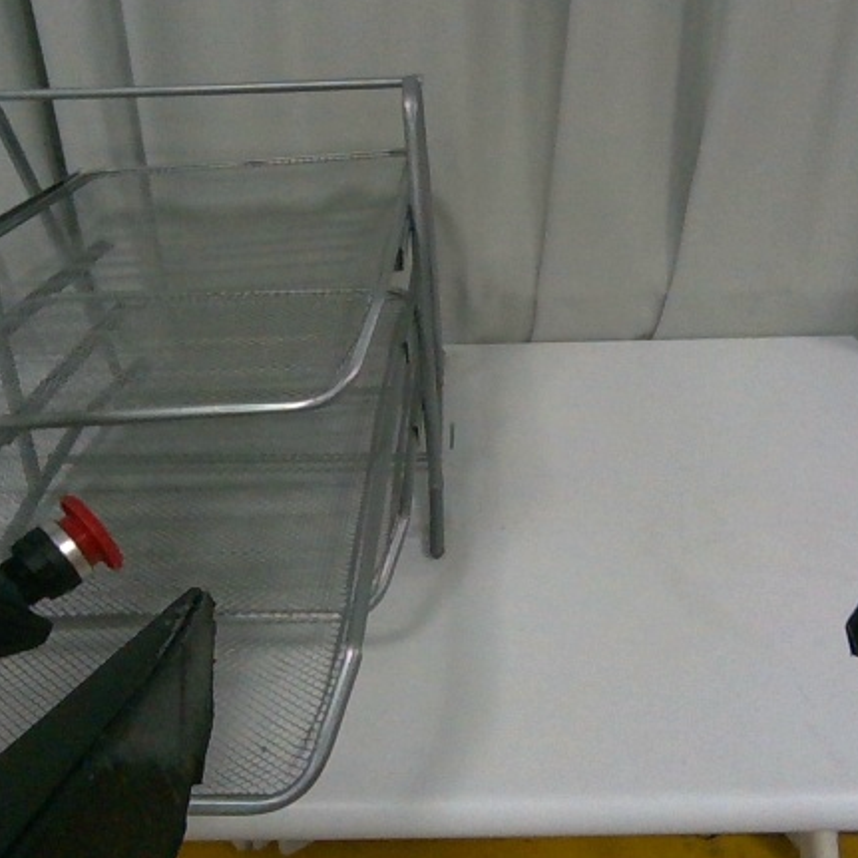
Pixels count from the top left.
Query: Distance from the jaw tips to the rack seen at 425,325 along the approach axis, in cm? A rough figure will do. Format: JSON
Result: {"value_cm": 36}
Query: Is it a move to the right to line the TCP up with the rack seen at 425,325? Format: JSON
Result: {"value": false}
